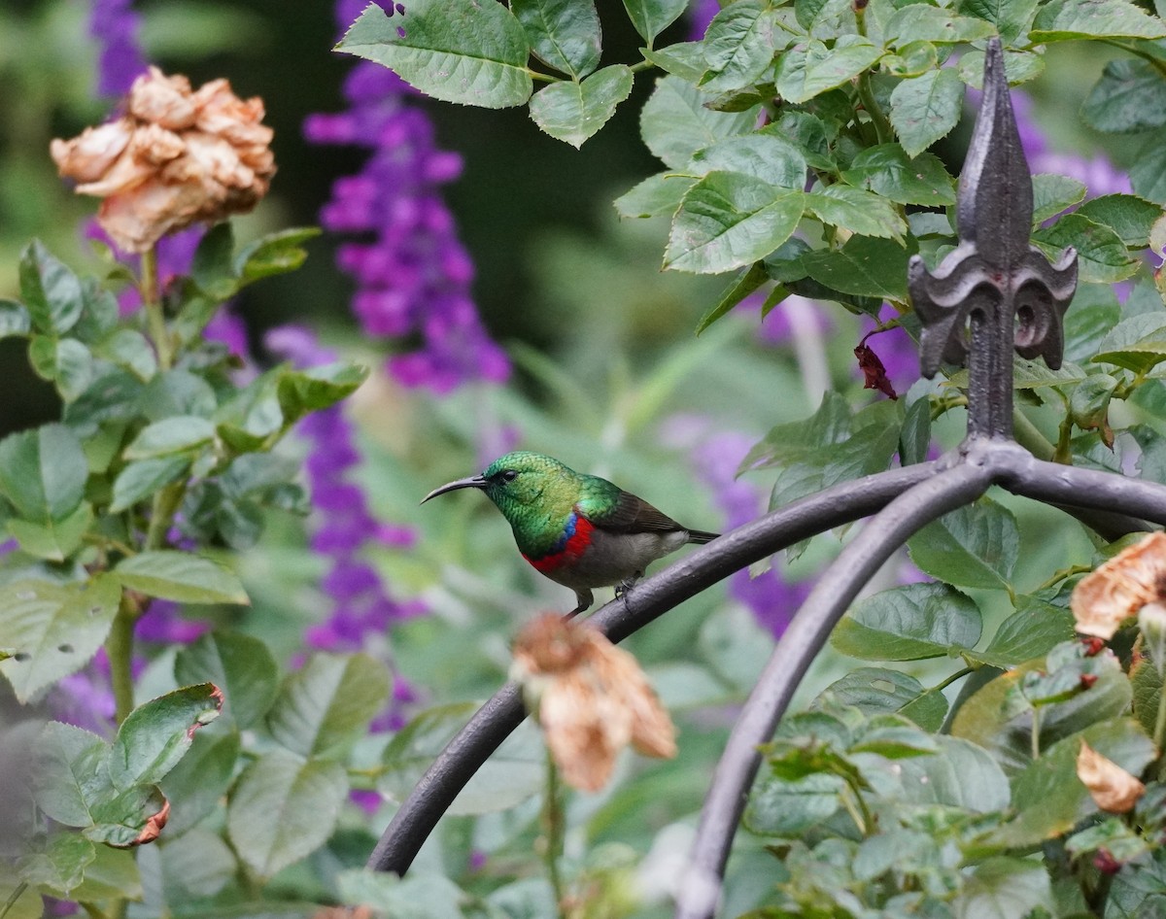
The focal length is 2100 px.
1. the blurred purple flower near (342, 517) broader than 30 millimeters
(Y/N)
Y
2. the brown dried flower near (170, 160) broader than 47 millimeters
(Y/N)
Y
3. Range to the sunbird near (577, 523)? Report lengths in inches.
37.2
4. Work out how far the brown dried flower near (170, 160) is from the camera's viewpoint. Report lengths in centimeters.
79.5
